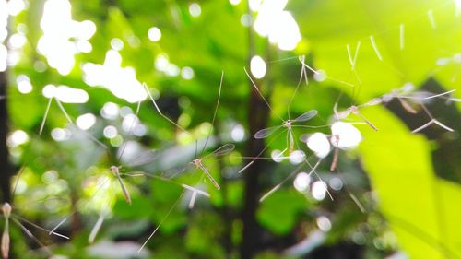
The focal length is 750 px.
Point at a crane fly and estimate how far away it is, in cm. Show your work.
Pixel: (193, 162)
Opposite edges: (139, 251), (222, 72)
Span in the image = √((222 - 139)² + (251 - 72)²) = 197 px
Real span ≈ 5.0 cm
Distance = focal length · real span / span in the image = 750 · 5.0 / 197 = 19.0 cm
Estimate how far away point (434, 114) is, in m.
0.247
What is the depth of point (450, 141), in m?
0.265
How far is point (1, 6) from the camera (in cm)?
24.8
